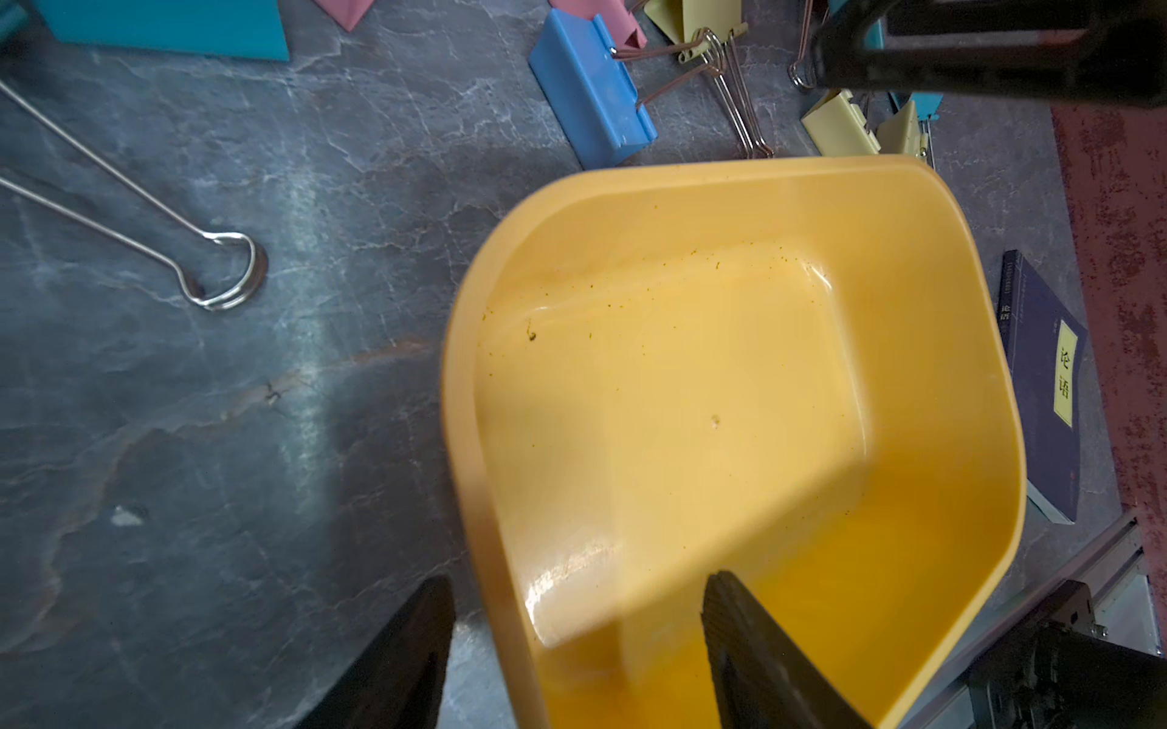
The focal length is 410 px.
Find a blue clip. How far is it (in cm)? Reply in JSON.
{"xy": [585, 82], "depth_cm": 15.1}
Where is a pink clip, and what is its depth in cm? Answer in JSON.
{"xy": [634, 44], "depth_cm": 18.1}
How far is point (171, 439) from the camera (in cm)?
10.6
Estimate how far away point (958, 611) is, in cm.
15.2
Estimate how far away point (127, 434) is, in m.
0.102
